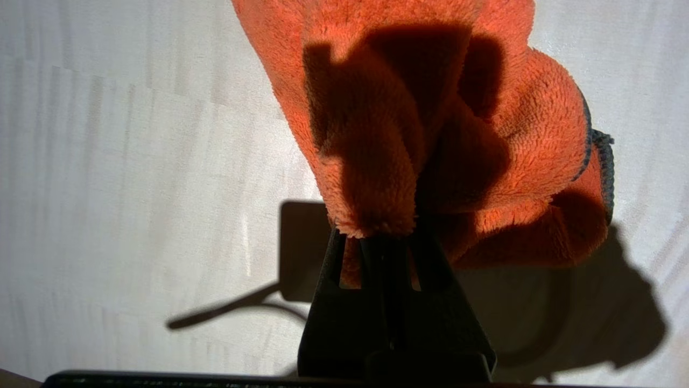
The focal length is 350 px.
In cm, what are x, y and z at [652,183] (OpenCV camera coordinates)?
(12.9, -0.7, 14.5)

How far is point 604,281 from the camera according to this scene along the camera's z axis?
158 millimetres

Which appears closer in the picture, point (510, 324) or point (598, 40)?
point (598, 40)

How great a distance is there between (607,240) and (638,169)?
0.03 meters

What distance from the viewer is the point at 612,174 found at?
0.433ft

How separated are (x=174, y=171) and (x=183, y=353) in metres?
0.11

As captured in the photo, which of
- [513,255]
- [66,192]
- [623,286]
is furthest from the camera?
[66,192]

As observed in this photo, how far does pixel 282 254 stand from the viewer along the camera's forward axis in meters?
0.18

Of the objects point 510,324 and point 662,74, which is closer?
point 662,74

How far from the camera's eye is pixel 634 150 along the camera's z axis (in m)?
0.14

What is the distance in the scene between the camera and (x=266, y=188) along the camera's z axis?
0.553 ft

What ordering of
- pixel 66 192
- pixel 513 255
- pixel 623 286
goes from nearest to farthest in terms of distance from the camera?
pixel 513 255
pixel 623 286
pixel 66 192

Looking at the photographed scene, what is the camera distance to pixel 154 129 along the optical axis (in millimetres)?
169

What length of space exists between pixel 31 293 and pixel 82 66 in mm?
149

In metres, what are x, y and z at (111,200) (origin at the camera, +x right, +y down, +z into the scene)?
(-0.122, 0.001, 0.182)

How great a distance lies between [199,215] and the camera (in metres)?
0.18

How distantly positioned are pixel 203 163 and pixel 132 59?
0.06 metres

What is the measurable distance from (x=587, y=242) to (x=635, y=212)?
0.04 metres

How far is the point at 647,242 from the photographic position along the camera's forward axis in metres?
0.15

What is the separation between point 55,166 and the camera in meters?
0.18

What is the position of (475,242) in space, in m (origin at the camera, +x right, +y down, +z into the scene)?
(0.050, 0.016, 0.132)

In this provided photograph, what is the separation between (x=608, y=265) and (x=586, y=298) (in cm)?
1.9
